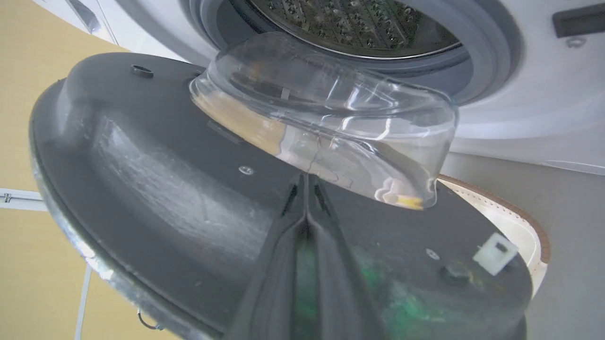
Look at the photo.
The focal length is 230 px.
Operator: Quick one: depth of the surface at 503,137 (cm)? Reply in plain English.
Robot: That's 33.7 centimeters.
Operator: Quick one: depth of the surface at 520,55 (cm)? Reply in plain English.
Robot: That's 16.7 centimeters.
Operator: Quick one: depth of the surface at 557,143 (cm)? Reply in plain English.
Robot: That's 29.1 centimeters.
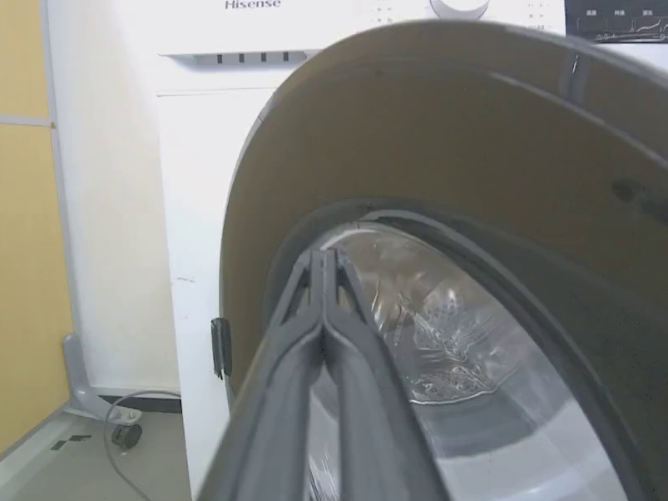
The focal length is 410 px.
Operator: Quick one: depth of the surface at 56,427 (cm)? Reply in plain English.
Robot: That's 102.0 centimeters.
Operator: Quick one: depth of the surface at 353,7 (cm)? Reply in plain English.
Robot: That's 38.1 centimeters.
Operator: Quick one: depth of the surface at 145,96 (cm)? Reply in plain English.
Robot: That's 89.6 centimeters.
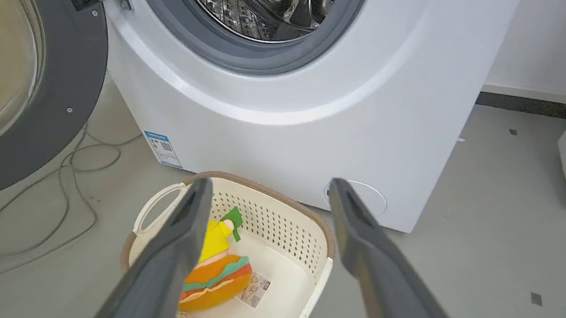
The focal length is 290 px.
Operator: Quick one: depth of the surface at 540,38 (cm)? Reply in plain English.
Robot: That's 70.3 centimeters.
Operator: Quick one: depth of the surface at 392,14 (cm)? Reply in plain English.
Robot: That's 33.4 centimeters.
Operator: Quick one: depth of the surface at 396,113 (cm)? Reply in plain English.
Robot: That's 39.6 centimeters.
